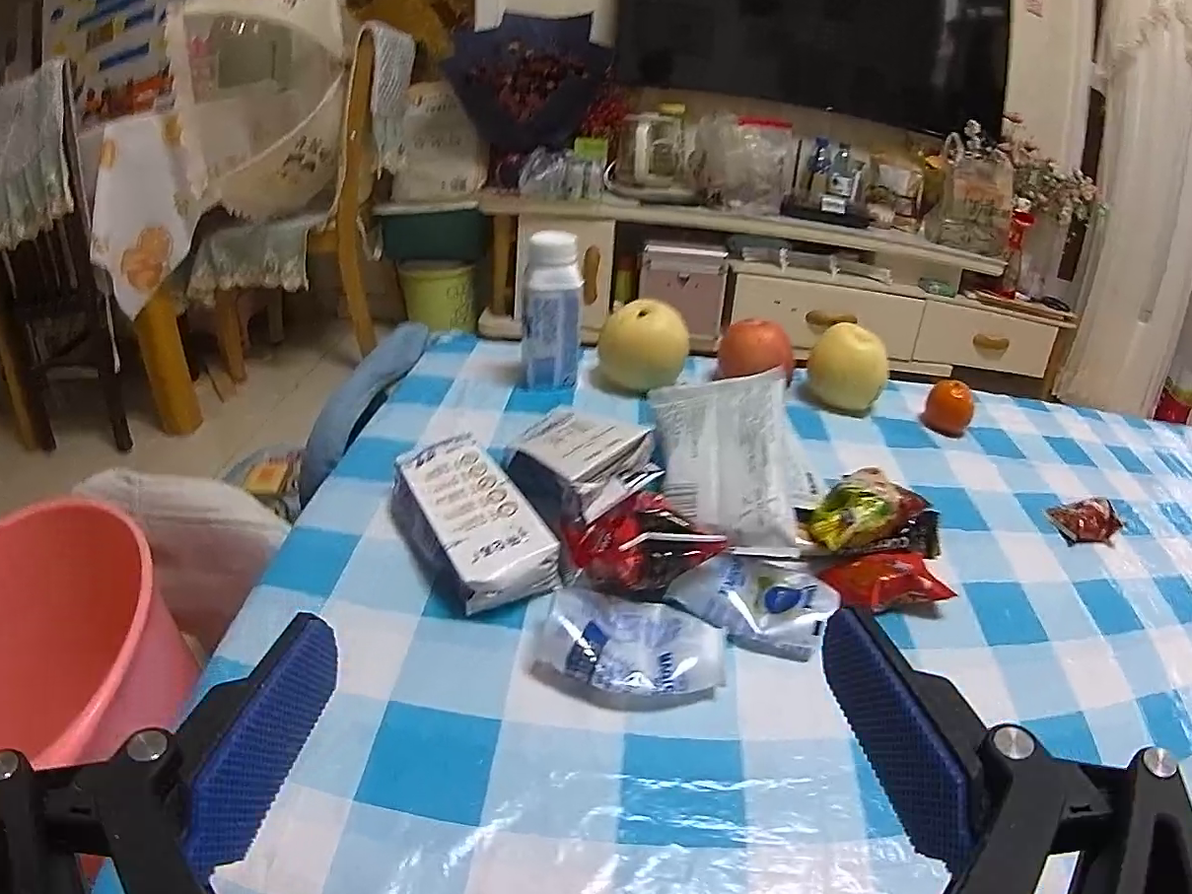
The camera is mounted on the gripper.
The width of the fruit at (644, 342) is 8 centimetres.
The white bottle has a depth from the camera of 49 centimetres.
The image puts the fruit at (644, 342) at a depth of 51 centimetres.
